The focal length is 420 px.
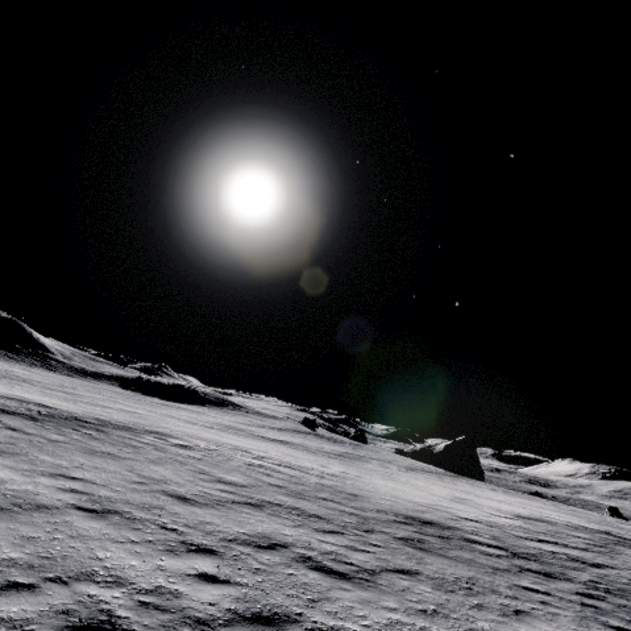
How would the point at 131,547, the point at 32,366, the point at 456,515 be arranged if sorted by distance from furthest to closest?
the point at 32,366 → the point at 456,515 → the point at 131,547

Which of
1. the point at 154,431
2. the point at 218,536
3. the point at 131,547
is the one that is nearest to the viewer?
the point at 131,547

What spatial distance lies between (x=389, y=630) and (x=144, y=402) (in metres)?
38.5

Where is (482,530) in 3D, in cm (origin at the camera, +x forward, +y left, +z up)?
(1548, -621, -799)

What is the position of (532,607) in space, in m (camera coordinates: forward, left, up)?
(8.06, -4.20, -5.66)

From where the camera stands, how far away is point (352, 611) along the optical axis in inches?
237

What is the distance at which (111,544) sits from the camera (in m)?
6.39

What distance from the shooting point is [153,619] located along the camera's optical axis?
4677 mm

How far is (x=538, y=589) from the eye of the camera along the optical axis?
942cm

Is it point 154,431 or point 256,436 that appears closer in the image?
point 154,431

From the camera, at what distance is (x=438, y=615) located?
6.61m

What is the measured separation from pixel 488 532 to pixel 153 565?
1328 cm

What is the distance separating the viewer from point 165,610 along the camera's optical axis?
4.92m

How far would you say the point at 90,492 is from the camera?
8.70 metres

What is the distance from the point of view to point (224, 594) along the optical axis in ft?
18.5

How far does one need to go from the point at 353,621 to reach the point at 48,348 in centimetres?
7060

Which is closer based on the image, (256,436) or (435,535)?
(435,535)

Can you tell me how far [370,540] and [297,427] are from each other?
49.1 meters

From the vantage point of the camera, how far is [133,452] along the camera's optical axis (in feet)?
46.0

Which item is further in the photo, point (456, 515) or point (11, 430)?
point (456, 515)

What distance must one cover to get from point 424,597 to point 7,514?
268 inches

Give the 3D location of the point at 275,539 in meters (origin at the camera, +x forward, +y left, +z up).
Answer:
(8.50, 0.76, -4.48)

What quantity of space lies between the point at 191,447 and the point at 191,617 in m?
14.3
